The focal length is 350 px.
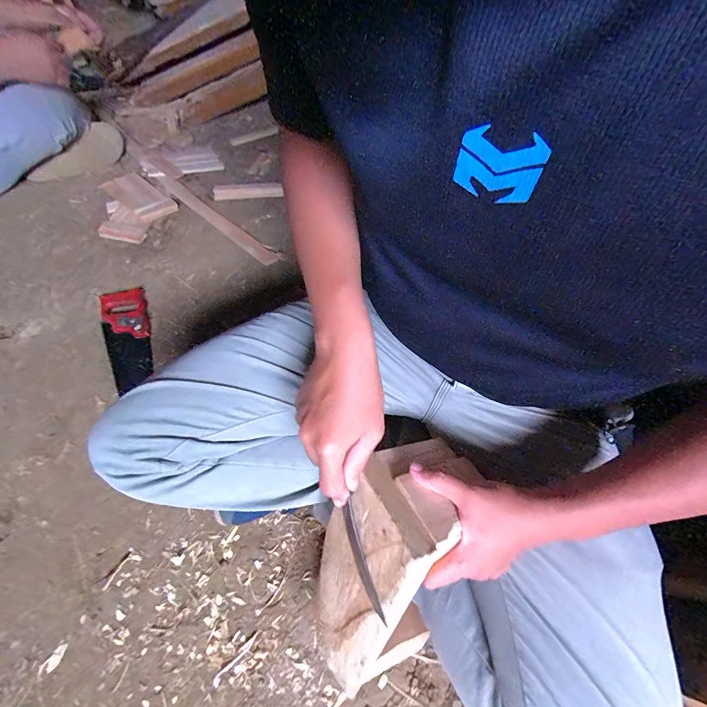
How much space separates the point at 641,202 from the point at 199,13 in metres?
1.43

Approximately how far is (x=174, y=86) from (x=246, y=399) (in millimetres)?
1202

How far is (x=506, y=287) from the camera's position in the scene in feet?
1.22

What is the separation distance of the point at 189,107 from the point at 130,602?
1.25 metres

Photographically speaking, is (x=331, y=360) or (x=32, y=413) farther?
(x=32, y=413)

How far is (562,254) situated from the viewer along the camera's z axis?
1.136ft

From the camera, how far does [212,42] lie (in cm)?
112.1

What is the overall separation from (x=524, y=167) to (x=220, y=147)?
3.640ft

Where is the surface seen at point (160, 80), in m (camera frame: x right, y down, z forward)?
(-0.590, -0.832, 1.071)

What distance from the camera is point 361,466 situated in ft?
1.08

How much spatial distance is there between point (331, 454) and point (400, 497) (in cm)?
8.8

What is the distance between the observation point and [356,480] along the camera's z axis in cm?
33.4

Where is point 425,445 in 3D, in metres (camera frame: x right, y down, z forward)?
(0.084, 0.107, 0.407)

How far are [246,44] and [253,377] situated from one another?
4.280ft

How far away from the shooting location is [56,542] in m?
0.56

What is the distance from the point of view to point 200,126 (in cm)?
106.2

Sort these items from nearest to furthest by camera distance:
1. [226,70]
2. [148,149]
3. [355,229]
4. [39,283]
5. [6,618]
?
[355,229] < [6,618] < [39,283] < [148,149] < [226,70]

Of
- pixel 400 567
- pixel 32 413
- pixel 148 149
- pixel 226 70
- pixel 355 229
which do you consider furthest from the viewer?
pixel 226 70

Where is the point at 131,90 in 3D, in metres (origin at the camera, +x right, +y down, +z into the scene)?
(-0.668, -0.791, 1.056)

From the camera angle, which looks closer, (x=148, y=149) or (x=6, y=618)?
(x=6, y=618)

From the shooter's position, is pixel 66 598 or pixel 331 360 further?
pixel 66 598

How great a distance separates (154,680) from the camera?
1.532 ft

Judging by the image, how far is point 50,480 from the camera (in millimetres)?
605
